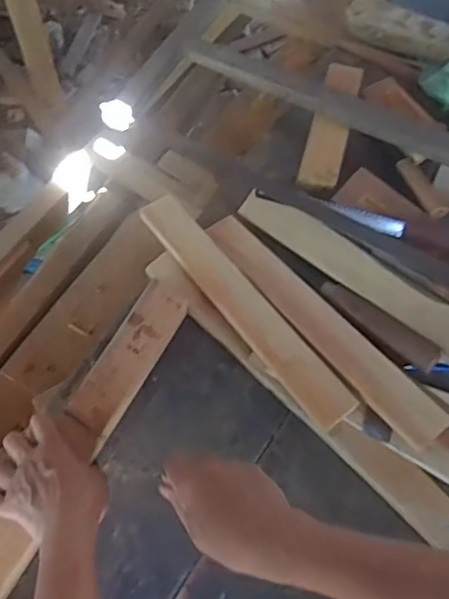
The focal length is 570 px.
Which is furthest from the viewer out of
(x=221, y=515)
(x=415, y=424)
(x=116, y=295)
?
(x=116, y=295)

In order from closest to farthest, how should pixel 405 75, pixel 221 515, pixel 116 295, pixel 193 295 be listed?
1. pixel 221 515
2. pixel 193 295
3. pixel 116 295
4. pixel 405 75

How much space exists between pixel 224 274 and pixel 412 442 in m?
0.253

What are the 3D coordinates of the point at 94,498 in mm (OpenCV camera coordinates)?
(-112, 167, 496)

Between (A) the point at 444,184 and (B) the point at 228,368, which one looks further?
(A) the point at 444,184

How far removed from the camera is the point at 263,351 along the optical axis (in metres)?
0.625

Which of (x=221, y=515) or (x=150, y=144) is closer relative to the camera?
(x=221, y=515)

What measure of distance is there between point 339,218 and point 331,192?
1.54 inches

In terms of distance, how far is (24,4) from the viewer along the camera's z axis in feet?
4.214

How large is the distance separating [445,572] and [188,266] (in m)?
0.387

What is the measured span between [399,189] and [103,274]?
38.7 cm

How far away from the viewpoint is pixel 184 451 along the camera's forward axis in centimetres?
61.4

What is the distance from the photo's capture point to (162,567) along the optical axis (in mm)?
582

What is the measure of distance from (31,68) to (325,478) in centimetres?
132.2

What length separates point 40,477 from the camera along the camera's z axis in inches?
20.29

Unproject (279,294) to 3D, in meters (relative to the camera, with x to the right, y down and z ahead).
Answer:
(0.060, -0.008, 0.651)

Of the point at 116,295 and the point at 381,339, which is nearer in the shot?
the point at 381,339

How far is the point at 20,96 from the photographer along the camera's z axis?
5.420 ft

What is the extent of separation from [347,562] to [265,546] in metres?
0.060

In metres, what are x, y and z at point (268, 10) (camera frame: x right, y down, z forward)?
(0.072, -0.480, 0.921)

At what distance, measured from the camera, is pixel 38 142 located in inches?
62.80

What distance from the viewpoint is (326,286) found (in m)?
0.661

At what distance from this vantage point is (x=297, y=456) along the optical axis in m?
0.631
